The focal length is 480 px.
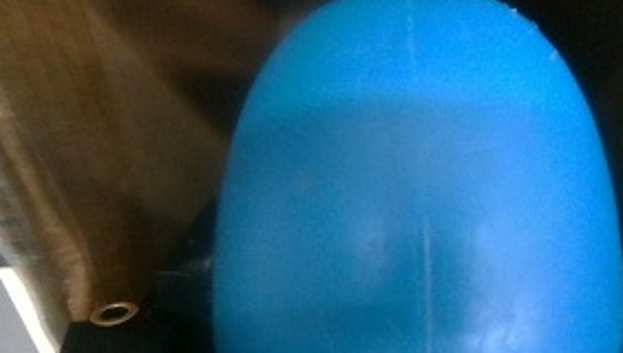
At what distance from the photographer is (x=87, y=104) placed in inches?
2.84

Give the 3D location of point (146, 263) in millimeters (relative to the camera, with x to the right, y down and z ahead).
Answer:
(-26, 14, 76)

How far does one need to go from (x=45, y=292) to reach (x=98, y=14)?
0.042 metres

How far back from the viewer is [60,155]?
2.58 inches

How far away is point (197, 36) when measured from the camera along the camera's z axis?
0.370 feet

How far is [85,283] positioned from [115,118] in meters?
0.028

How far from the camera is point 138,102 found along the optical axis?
3.38 inches

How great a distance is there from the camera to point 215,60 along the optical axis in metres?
0.122

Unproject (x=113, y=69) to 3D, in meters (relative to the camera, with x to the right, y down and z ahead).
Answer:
(-0.031, -0.017, 0.079)

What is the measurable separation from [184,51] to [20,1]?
0.146 ft

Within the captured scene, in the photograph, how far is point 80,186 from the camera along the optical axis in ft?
0.226

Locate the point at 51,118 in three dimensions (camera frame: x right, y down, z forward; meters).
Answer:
(-0.034, -0.007, 0.065)

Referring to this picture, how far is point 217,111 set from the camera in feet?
0.392

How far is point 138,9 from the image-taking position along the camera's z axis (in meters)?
0.088

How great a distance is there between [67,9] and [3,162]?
0.025 metres

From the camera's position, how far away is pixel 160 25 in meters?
0.096
